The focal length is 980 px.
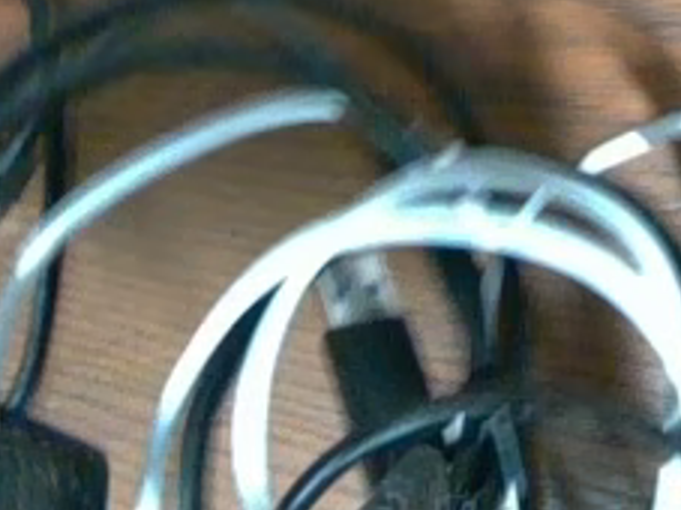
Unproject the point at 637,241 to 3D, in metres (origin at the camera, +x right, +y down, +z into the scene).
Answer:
(0.047, -0.002, 0.149)

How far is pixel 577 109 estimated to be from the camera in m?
0.174

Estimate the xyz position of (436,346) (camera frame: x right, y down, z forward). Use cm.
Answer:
(1.9, 1.7, 18.7)

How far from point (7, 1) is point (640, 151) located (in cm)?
18.3

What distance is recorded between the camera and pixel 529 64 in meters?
0.180

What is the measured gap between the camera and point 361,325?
0.157 meters

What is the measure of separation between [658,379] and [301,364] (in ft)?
0.249

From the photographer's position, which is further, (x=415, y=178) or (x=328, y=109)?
(x=328, y=109)

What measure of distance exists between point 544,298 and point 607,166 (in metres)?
0.026

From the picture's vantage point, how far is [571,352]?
0.171m

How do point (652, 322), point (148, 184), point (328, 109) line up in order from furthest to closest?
1. point (148, 184)
2. point (328, 109)
3. point (652, 322)

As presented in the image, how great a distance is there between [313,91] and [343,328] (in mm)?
67

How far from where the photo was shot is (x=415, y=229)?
0.162 m

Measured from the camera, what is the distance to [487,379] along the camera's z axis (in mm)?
158

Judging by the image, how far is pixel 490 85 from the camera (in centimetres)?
18.5

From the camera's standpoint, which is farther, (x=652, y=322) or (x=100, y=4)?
(x=100, y=4)

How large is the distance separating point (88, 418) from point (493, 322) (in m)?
0.129

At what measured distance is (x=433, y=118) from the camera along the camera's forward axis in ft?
0.632

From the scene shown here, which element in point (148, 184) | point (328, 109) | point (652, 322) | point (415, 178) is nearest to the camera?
point (652, 322)

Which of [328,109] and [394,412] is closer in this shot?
[394,412]

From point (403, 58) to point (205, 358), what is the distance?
0.228 feet

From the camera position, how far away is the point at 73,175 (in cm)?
25.8

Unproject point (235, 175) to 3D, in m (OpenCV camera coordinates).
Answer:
(-0.022, -0.018, 0.225)
